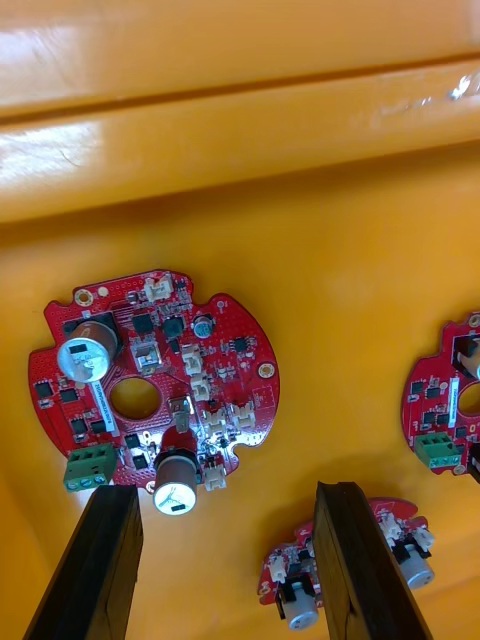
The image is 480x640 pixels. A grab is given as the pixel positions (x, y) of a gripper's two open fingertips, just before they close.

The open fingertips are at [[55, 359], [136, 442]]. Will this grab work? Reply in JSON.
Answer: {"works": false, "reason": "finger_hits_object"}

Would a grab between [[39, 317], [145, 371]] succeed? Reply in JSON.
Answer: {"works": true}

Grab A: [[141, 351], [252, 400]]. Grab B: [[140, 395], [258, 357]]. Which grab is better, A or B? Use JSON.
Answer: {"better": "B", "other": "slips"}

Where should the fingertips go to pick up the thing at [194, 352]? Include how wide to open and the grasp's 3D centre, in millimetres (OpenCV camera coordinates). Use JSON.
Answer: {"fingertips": [[158, 378], [237, 361]], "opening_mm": 29, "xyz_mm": [-12, 22, 142]}

